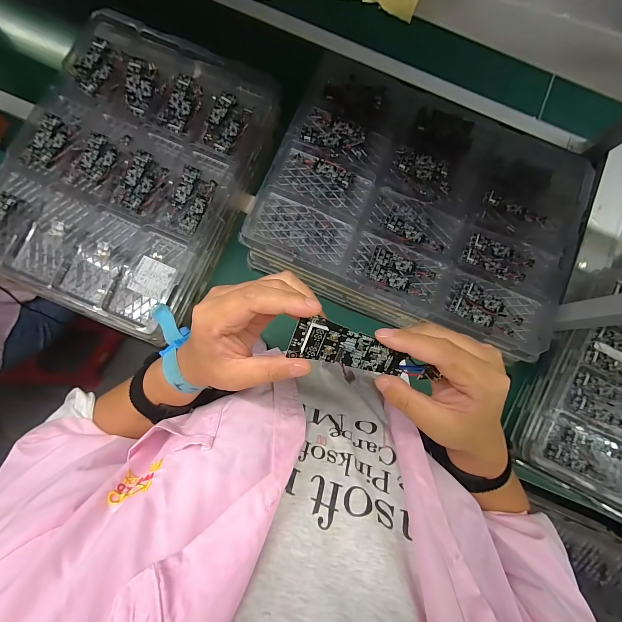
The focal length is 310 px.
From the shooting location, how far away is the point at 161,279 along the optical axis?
22.31 inches

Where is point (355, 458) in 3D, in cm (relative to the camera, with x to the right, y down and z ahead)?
(3.6, 12.1, 24.4)

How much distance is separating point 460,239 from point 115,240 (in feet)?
2.100

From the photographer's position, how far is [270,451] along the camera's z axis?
0.749 feet

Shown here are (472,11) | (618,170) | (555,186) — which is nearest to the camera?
(472,11)

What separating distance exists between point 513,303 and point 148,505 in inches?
24.14

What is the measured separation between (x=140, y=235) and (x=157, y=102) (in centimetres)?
27.8

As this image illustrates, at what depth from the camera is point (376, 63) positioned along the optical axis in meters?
0.816

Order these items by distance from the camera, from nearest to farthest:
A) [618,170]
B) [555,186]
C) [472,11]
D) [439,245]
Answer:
[472,11] < [439,245] < [555,186] < [618,170]

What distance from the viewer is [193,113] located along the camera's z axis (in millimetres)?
635

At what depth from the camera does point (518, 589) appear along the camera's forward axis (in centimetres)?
20.8

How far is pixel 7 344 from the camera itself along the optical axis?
793mm

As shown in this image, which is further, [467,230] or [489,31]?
[467,230]

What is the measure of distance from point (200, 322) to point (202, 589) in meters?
0.141

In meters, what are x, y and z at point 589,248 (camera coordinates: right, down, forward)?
(0.631, -0.137, 0.716)

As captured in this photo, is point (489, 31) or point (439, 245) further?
point (439, 245)

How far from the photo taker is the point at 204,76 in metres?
0.674

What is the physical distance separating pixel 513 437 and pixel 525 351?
0.208 metres

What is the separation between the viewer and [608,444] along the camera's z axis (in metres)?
0.586

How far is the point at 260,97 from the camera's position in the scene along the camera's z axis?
25.71 inches

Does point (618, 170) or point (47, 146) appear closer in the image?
point (47, 146)

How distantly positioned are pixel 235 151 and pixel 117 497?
1.980 ft

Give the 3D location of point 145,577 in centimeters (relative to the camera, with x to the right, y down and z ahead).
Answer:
(-8.4, 13.5, 14.6)
